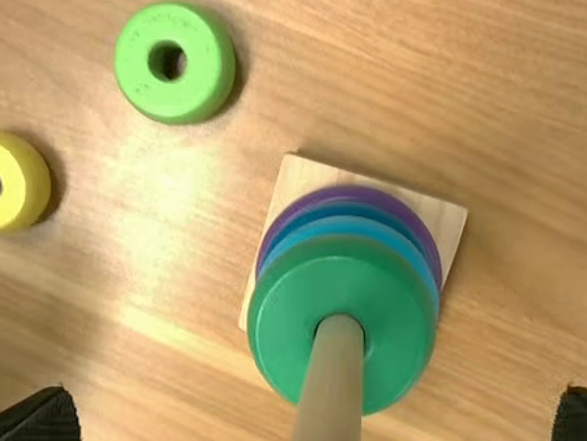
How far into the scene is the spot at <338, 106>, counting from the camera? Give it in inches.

9.7 in

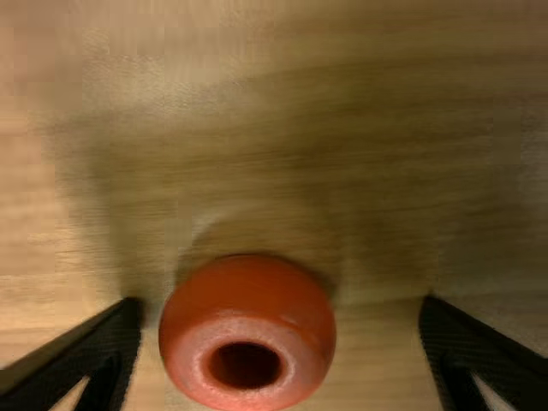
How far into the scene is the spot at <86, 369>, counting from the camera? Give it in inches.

2.4 in

